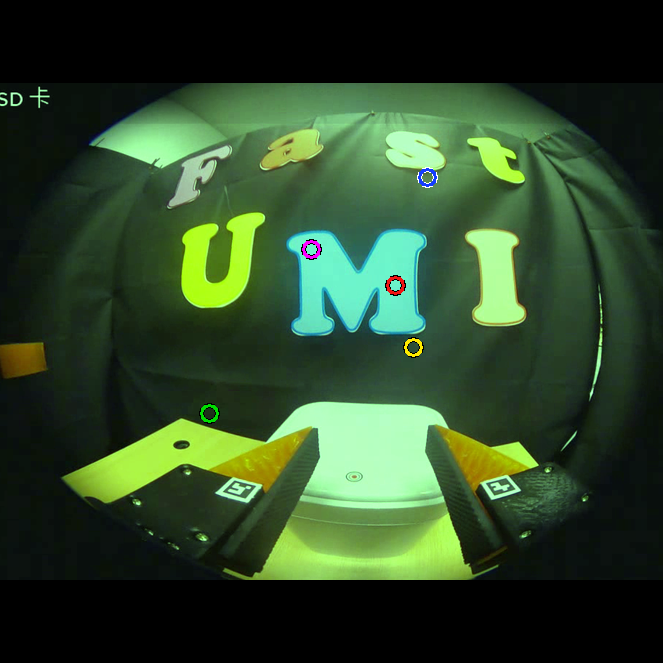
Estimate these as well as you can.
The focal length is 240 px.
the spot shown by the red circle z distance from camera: 51 centimetres.
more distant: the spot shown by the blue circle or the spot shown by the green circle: The spot shown by the green circle.
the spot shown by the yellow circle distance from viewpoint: 52 centimetres.
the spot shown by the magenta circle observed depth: 53 centimetres.
